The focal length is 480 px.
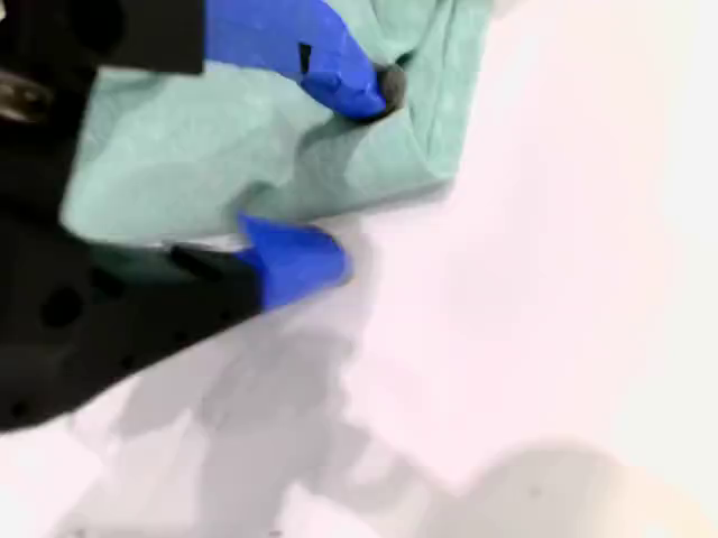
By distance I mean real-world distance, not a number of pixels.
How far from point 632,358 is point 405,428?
0.193ft

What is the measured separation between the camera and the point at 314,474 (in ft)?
0.440

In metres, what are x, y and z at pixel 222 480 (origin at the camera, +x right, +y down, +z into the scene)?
(-0.047, 0.071, 0.144)

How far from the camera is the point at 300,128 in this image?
140mm

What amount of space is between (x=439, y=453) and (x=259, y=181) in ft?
0.320

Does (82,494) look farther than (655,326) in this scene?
Yes

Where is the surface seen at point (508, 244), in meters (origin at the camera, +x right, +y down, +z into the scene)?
(0.034, -0.004, 0.130)

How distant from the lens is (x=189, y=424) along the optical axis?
15.3 cm

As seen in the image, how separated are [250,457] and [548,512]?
0.082m

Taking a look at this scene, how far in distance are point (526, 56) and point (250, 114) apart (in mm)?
82

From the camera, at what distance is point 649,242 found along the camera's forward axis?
4.66 inches

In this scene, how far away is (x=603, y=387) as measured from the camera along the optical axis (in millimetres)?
114

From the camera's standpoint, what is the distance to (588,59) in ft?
0.445

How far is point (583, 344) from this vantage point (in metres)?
0.118

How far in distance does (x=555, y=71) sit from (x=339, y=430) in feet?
0.415

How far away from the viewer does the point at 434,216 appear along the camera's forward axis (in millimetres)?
140

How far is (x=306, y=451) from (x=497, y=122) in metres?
0.116

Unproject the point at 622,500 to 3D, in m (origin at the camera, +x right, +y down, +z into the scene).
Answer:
(0.052, 0.058, 0.107)

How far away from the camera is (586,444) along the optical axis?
113 millimetres
